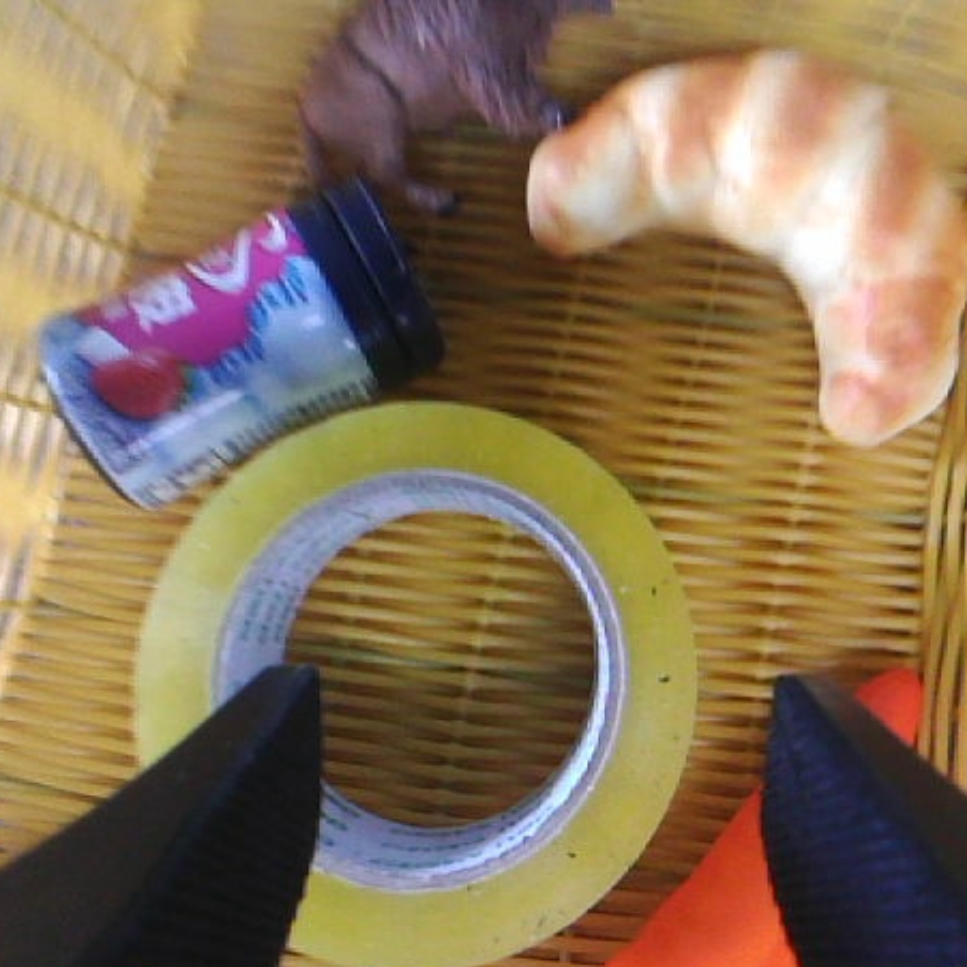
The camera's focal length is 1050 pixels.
Question: how long is the small bottle actually, not in the image
Report lengths in centimeters. A rough figure will do. Answer in JSON.
Answer: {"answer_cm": 8}

Question: What is the direct line distance between the croissant at (787, 185) and the tape at (429, 676) in centimeters? A rough figure will do. Answer in JSON.
Answer: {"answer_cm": 14}

Question: For my lab report, what is the width of the small bottle in centimeters? A rough figure will do. Answer in JSON.
Answer: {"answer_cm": 4}

Question: Please identify which of the small bottle and the tape is nearest the camera. Answer in JSON.
Answer: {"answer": "small bottle"}

Question: I'd like the distance from the camera to the croissant. Report lengths in centimeters. A rough figure will do. Answer in JSON.
Answer: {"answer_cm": 24}

